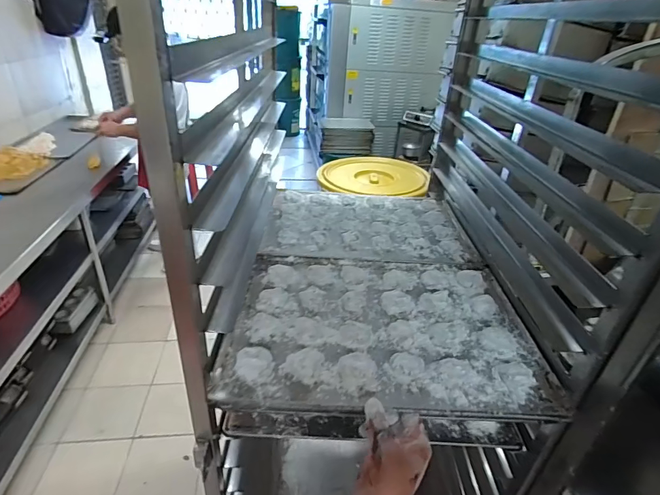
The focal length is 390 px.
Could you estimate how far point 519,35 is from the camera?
107.0 cm

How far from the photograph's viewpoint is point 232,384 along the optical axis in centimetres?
48.4

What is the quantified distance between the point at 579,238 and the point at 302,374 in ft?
1.261

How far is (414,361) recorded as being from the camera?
52.4cm

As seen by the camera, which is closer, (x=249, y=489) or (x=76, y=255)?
(x=249, y=489)

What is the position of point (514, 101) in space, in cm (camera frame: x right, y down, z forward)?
(33.3, -26.3, 70.2)

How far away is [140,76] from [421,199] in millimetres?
803

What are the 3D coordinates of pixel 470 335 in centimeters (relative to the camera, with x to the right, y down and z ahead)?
(21.2, 13.4, 59.0)

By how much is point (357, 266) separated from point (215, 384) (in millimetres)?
343

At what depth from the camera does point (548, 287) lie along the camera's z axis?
1.789 ft

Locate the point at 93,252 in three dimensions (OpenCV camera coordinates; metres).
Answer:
(-1.207, 0.025, 1.984)

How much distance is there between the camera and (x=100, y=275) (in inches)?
81.55

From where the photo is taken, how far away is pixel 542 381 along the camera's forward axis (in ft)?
1.688

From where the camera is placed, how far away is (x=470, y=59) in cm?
93.6

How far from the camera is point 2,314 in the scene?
1557mm

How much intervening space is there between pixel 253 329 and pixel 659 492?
132.0 centimetres

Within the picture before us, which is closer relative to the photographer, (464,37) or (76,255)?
(464,37)

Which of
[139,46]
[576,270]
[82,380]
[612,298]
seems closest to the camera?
[139,46]

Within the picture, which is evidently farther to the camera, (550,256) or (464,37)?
(464,37)

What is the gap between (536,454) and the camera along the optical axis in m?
0.567

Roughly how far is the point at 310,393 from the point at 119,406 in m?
1.712

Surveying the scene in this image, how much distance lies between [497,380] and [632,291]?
0.628ft

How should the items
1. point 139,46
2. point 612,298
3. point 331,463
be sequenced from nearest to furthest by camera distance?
point 139,46, point 612,298, point 331,463
